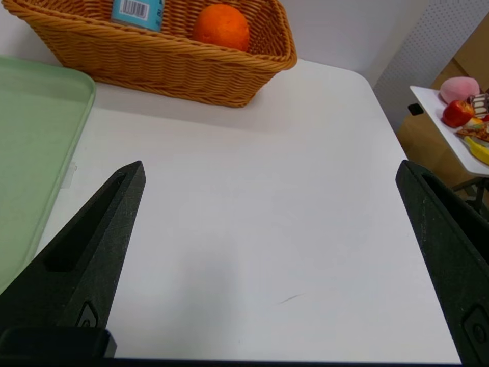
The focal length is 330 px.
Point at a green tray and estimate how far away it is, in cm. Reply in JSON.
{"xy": [1, 107], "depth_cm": 32.8}
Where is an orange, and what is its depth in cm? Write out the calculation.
Position in the image: (221, 28)
Edges: (196, 19), (249, 30)
Span in pixels = √((249 - 196)² + (30 - 19)²) = 54 px
Actual span ≈ 6.5 cm
Distance from the camera = focal length × actual span / span in pixels = 330 × 6.5 / 54 = 39.7 cm
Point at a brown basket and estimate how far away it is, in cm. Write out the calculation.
Position in the image: (139, 59)
Edges: (53, 53), (295, 53)
Span in pixels = 295 - 53 = 242 px
Actual span ≈ 26.6 cm
Distance from the camera = focal length × actual span / span in pixels = 330 × 26.6 / 242 = 36.3 cm
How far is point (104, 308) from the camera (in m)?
0.10
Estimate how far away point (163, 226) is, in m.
0.29
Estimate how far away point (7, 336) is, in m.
0.07
